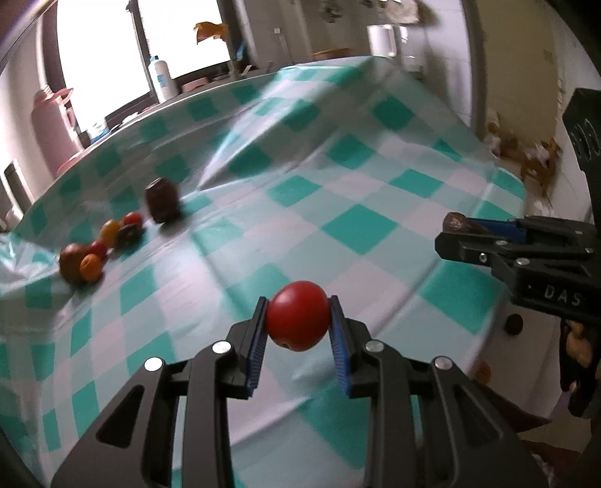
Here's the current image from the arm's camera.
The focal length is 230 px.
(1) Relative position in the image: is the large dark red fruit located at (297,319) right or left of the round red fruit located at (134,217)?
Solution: right
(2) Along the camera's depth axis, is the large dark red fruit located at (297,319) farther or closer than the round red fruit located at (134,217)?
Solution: closer
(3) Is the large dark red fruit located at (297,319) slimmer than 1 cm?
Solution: No.
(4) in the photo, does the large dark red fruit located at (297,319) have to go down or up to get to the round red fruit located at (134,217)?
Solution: up
